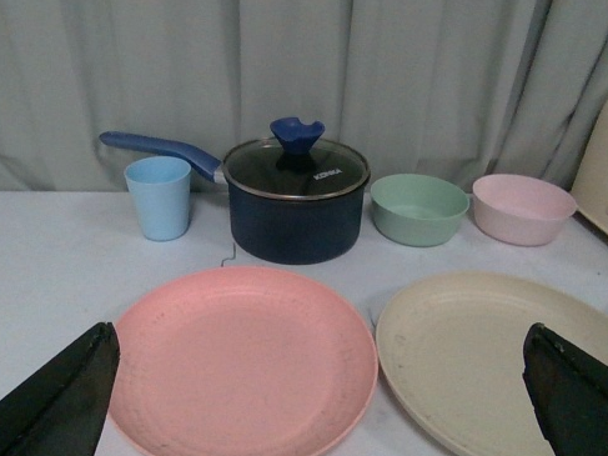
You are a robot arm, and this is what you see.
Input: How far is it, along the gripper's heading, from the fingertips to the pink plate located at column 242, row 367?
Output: 231 mm
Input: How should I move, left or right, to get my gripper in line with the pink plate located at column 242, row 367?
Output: left
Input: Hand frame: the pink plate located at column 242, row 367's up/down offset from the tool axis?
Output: down: 253 mm
